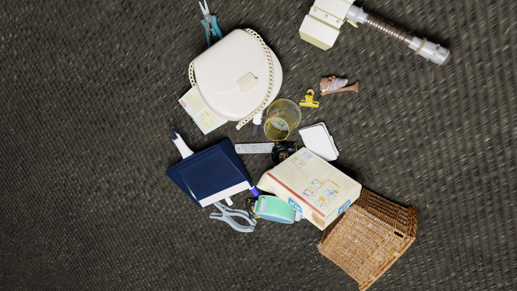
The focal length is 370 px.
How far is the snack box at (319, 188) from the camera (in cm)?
98.8
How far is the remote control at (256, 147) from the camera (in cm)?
111.7
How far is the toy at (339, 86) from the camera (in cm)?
95.2
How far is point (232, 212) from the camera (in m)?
1.247
